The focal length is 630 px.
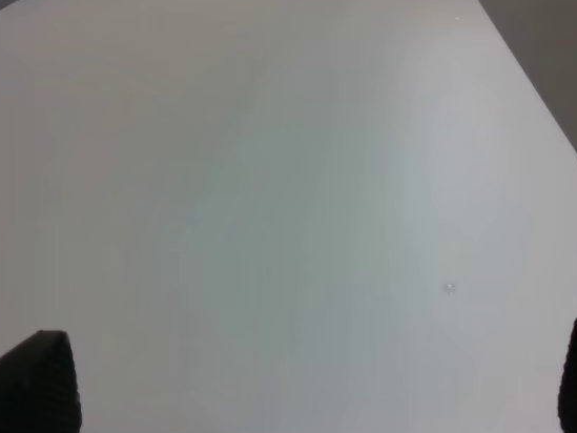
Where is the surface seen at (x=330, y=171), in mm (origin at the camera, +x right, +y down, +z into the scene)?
(31, -33, 470)

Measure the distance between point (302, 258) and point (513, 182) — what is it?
0.531ft

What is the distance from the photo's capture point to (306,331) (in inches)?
15.26

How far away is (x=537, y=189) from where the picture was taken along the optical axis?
44.4 cm

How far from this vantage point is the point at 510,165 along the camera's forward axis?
1.510 ft

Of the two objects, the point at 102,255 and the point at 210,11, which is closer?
the point at 102,255

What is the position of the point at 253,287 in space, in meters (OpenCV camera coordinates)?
(-0.023, 0.046, 0.411)

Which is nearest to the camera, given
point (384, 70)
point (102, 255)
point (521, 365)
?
point (521, 365)

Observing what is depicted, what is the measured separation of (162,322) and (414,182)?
202mm

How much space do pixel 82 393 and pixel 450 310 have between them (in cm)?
22.5

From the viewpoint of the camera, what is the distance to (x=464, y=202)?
44.2 centimetres

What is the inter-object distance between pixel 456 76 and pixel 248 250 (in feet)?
0.78

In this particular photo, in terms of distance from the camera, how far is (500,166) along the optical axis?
46.1 centimetres

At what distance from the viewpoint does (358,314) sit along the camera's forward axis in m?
0.39

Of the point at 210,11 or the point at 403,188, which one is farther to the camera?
the point at 210,11

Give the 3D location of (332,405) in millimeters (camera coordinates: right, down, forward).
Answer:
(25, 107, 357)

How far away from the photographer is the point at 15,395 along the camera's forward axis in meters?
0.10

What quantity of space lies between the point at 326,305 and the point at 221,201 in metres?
0.12

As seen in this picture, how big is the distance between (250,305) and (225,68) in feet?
0.79

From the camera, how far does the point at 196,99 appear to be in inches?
20.94

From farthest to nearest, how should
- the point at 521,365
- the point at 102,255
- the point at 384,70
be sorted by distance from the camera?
the point at 384,70
the point at 102,255
the point at 521,365

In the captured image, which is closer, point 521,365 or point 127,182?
point 521,365

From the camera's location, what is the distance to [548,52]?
32.77 inches
